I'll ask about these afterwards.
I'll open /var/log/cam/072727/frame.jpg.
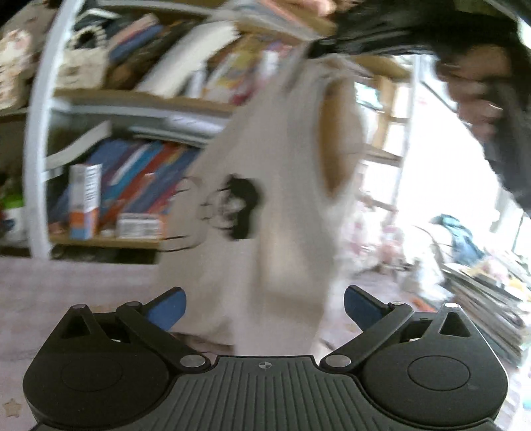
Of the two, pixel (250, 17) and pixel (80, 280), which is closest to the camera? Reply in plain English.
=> Checking pixel (250, 17) against pixel (80, 280), the one with less depth is pixel (80, 280).
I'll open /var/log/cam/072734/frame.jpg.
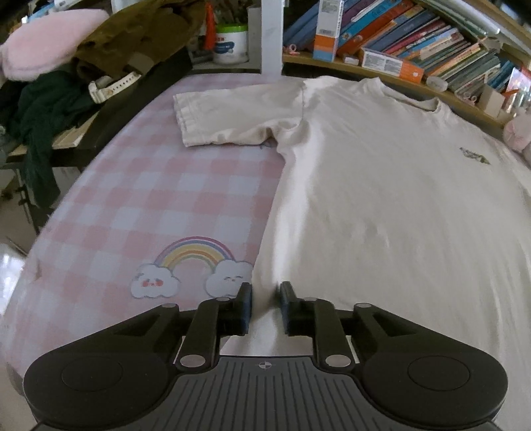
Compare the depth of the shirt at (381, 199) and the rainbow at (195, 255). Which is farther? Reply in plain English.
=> Between the rainbow at (195, 255) and the shirt at (381, 199), the one that lies farther from the camera is the shirt.
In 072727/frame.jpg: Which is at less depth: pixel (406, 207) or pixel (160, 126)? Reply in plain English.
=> From the camera's viewpoint, the closer of pixel (406, 207) and pixel (160, 126) is pixel (160, 126).
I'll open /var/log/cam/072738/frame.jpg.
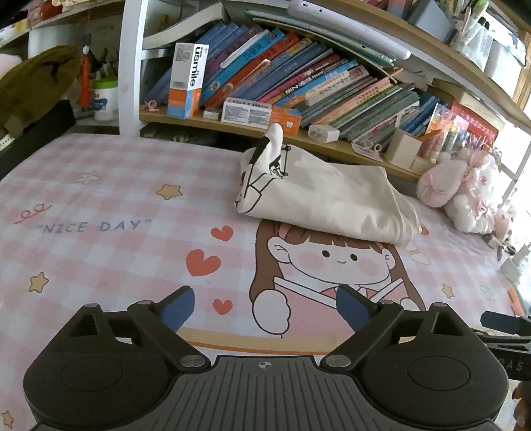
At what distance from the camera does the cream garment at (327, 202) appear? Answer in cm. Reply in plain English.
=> Looking through the camera, the cream garment at (327, 202) is about 28.0 centimeters away.
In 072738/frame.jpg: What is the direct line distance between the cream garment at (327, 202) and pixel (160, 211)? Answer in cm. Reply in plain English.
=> The real-world distance between the cream garment at (327, 202) and pixel (160, 211) is approximately 19.5 centimeters.
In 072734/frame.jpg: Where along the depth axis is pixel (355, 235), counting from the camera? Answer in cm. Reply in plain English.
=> The camera is separated from pixel (355, 235) by 20.0 centimeters.
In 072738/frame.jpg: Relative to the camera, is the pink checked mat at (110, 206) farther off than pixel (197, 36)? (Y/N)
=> N
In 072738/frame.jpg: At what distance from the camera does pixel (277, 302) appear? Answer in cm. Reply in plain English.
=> Pixel (277, 302) lies at roughly 21.8 centimeters from the camera.
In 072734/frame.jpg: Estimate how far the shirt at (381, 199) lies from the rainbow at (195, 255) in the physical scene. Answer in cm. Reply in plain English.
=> Taking depth into account, the rainbow at (195, 255) and the shirt at (381, 199) are 18.1 centimeters apart.
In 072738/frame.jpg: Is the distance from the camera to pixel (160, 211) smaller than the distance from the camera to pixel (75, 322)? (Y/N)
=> N
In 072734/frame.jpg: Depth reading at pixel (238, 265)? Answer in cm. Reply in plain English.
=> The photo places pixel (238, 265) at a depth of 18.2 centimeters.
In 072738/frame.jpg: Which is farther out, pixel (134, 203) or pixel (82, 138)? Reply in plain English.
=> For pixel (134, 203) versus pixel (82, 138), the deeper object is pixel (82, 138).
